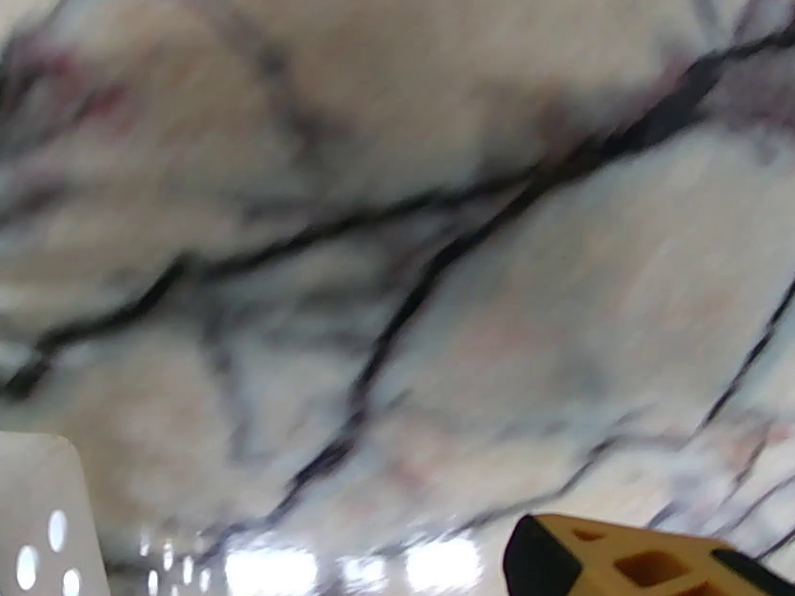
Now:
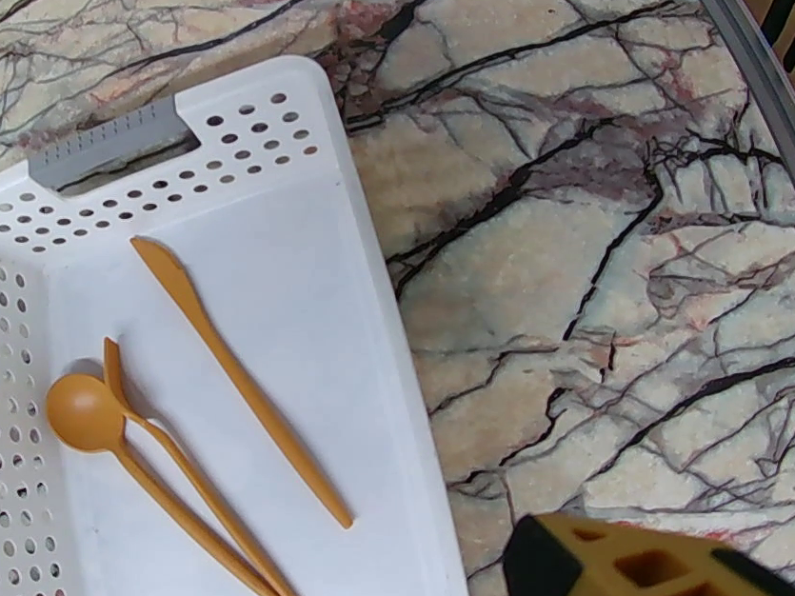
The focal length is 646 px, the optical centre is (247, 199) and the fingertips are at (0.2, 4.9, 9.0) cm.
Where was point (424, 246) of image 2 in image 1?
[499, 185]
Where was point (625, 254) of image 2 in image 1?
out of view
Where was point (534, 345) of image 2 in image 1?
[660, 429]
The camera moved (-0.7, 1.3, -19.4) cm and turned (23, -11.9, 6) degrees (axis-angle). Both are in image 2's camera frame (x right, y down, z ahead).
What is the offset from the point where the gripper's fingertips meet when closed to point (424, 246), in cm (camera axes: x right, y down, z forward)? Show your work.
Same point in image 1: (499, 185)
Lens distortion: small
Without the rotation = (499, 185) rotated by (-23, 11.9, -6) degrees = (709, 431)
Disparity in x = 709 - 424 = 285 px
Pixels from centre = 709 - 247 = 462 px
Depth = (focal length * move right - pixels from centre * move ahead) / disparity = (646 * (-0.7) - 462 * (-19.4)) / 285 = (-452.2 - (-8962.8)) / 285 = 8510.6 / 285 = 29.9 cm
Right of the camera ~ 8.4 cm
Down from the camera ~ 2.2 cm
From the fingertips = (right, down, depth) - fingertips = (8.4, 2.2, 29.9) - (0.2, 4.9, 9.0) = (8.2, -2.7, 20.9) cm
Between the fingers? no
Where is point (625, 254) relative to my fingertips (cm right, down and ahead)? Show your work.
Same point in image 1: out of view, so can't triangulate
Estimated depth ~ 25.7 cm
Right of the camera ~ 17.5 cm
Down from the camera ~ 2.6 cm
From the fingertips = (right, down, depth) - fingertips = (17.5, 2.6, 25.7) - (0.2, 4.9, 9.0) = (17.3, -2.3, 16.7) cm
Between the fingers? no
